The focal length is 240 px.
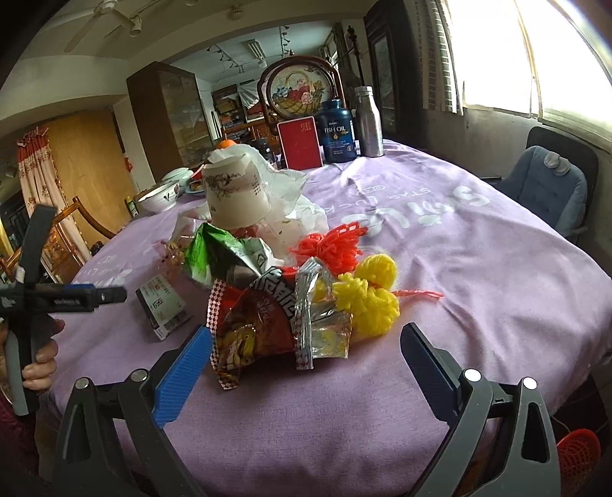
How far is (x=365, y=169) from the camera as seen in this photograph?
50.5cm

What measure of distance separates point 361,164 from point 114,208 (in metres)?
2.415

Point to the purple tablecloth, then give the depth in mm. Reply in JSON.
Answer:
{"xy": [459, 267], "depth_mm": 197}

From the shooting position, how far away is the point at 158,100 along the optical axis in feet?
5.395

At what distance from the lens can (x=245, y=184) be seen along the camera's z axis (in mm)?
259

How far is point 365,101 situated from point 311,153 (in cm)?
22.2

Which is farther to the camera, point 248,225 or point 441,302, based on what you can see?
point 248,225

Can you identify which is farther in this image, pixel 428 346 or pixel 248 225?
pixel 248 225

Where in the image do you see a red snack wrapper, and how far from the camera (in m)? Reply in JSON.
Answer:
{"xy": [252, 325], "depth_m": 0.145}

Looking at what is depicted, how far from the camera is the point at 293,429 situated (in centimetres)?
10.9

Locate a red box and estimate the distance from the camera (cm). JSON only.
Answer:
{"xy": [300, 143], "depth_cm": 56.0}

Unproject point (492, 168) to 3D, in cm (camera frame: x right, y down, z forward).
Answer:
(103.5, -51.6, 94.0)

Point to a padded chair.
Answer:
(547,183)

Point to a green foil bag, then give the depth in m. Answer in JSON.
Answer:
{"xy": [217, 252], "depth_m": 0.189}

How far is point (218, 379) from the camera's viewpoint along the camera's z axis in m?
0.145

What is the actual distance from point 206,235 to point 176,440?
163 mm

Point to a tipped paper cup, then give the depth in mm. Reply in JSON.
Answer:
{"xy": [233, 195], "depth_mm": 258}

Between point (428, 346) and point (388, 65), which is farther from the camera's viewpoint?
point (388, 65)

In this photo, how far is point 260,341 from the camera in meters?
0.139

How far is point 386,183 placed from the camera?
413 millimetres

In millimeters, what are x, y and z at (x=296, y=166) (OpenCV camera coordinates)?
(-31, -252, 599)

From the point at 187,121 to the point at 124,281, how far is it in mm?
2964

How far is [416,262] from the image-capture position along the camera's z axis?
219 millimetres
